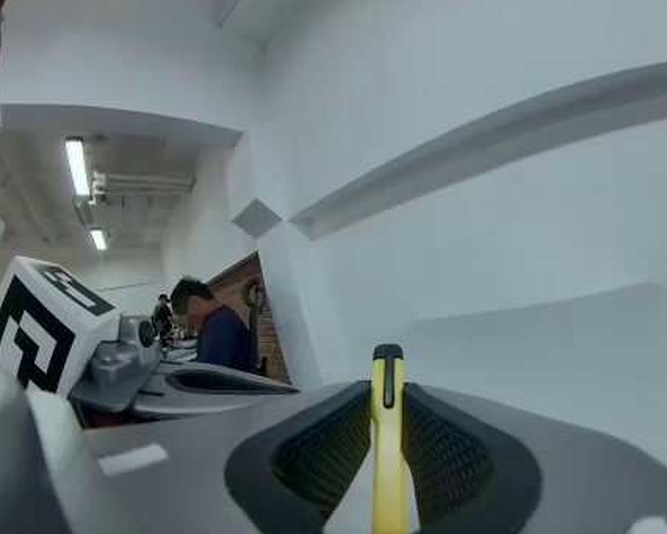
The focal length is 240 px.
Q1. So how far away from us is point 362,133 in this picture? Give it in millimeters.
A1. The distance from the camera to point 362,133 is 1003 millimeters.

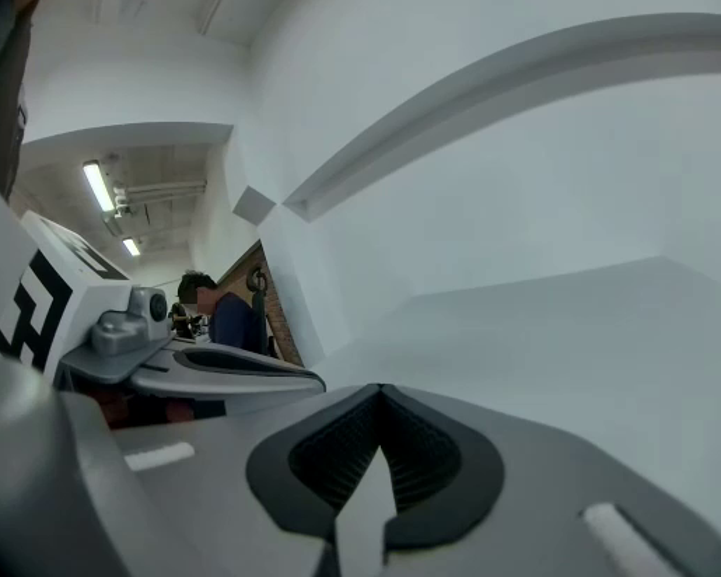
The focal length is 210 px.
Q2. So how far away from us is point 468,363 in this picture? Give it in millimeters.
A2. The distance from the camera to point 468,363 is 351 millimeters.

